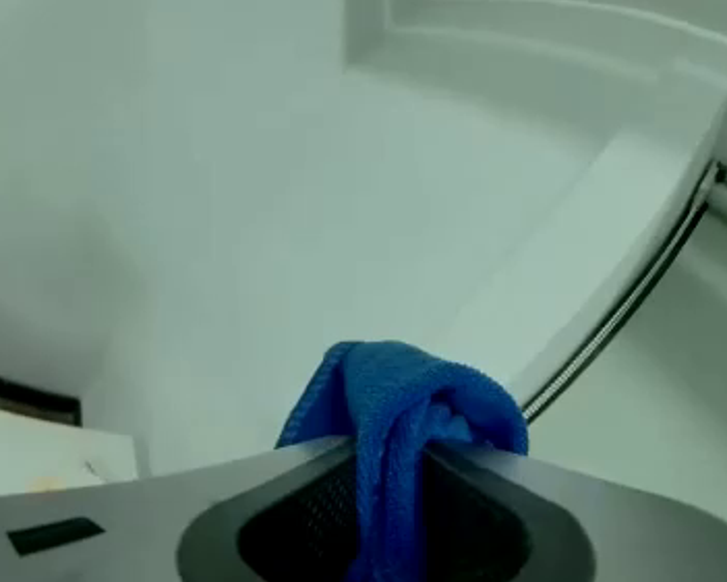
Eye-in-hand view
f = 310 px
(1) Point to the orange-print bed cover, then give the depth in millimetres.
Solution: I can't find the orange-print bed cover in this picture.
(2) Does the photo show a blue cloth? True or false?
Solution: True.
